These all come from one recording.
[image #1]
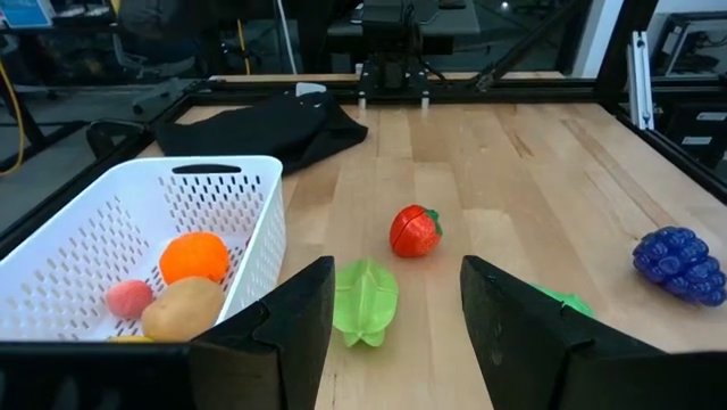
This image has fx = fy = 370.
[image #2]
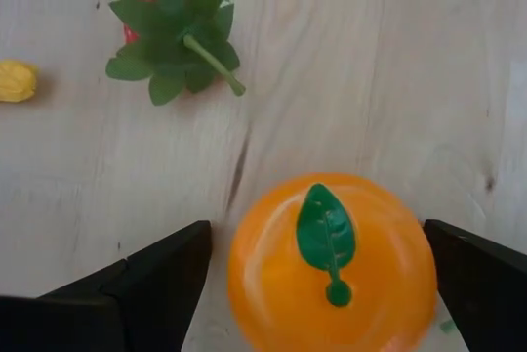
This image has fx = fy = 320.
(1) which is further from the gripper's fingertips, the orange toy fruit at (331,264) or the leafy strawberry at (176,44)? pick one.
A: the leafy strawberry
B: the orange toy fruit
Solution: A
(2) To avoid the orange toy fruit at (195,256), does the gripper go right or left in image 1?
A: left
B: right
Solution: B
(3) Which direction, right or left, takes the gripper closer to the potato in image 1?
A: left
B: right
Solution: A
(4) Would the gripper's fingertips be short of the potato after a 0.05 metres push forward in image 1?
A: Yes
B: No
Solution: A
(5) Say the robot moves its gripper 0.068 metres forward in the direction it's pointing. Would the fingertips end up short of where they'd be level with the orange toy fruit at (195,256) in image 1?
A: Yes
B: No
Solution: A
